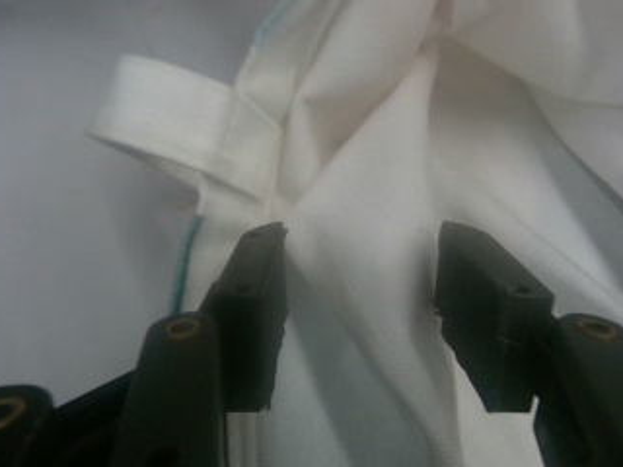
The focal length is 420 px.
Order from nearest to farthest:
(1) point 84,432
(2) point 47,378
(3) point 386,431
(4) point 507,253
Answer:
(1) point 84,432
(4) point 507,253
(3) point 386,431
(2) point 47,378

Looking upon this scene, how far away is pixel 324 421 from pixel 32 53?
219mm

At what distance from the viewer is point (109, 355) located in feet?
0.502

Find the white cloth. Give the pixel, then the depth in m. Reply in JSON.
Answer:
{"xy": [497, 125], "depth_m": 0.188}

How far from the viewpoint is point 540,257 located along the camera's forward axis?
0.521 feet

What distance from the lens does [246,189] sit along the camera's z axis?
0.148 metres

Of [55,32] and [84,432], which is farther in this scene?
[55,32]

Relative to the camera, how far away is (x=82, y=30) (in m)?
0.216

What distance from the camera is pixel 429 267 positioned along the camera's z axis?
0.135 metres

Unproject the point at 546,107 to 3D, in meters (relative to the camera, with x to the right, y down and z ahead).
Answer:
(0.108, -0.058, 0.190)

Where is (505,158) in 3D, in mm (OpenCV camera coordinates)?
(84, -33, 181)

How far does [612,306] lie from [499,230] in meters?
0.046

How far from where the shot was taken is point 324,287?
0.144 meters

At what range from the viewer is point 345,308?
137 millimetres

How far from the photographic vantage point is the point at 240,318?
7.5 centimetres

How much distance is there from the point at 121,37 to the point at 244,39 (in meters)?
0.062

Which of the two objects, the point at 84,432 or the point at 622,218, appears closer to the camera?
the point at 84,432

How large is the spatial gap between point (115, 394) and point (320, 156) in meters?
0.118
